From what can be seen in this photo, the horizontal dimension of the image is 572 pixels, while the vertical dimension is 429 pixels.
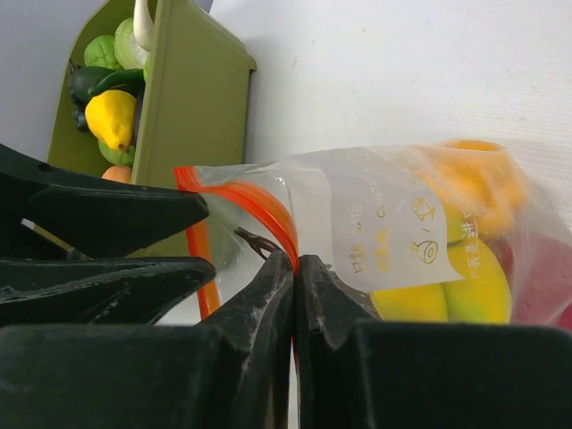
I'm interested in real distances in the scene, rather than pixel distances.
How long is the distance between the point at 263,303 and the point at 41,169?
0.536ft

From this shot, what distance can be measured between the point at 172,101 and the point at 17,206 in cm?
25.6

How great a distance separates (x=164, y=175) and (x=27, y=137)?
1.074ft

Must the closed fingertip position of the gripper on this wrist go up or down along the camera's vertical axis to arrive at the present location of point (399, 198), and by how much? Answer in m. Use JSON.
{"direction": "up", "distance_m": 0.025}

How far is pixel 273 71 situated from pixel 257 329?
50.7cm

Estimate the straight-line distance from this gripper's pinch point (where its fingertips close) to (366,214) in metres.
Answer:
0.048

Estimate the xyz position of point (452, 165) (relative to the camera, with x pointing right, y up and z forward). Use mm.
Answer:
(109, 32, 247)

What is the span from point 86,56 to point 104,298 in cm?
53.2

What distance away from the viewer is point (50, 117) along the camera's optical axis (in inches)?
23.72

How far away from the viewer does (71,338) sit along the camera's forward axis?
35mm

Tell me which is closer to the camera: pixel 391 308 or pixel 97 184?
pixel 391 308

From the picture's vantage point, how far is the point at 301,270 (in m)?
0.124

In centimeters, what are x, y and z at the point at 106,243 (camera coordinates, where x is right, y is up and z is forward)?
(-10.0, -1.6, 21.8)

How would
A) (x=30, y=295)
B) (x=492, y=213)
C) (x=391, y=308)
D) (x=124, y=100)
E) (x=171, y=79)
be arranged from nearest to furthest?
(x=30, y=295) < (x=391, y=308) < (x=492, y=213) < (x=171, y=79) < (x=124, y=100)

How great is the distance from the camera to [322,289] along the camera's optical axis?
10.4 centimetres

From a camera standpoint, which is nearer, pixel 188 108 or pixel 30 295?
pixel 30 295

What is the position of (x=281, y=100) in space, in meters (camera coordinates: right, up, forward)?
(-0.005, 0.150, 0.509)

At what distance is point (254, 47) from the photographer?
0.572m

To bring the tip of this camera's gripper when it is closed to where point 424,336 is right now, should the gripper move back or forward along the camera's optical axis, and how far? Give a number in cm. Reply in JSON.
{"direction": "back", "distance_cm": 11.6}

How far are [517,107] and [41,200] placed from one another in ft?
1.133

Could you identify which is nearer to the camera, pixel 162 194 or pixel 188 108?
pixel 162 194

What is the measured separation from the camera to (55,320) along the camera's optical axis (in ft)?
0.541

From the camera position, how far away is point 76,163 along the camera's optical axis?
59.3cm

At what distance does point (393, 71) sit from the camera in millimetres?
401

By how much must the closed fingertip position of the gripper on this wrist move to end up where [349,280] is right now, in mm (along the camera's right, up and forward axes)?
(24, -11, 18)

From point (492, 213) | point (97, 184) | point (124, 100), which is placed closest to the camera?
point (97, 184)

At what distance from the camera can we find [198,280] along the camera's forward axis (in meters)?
0.184
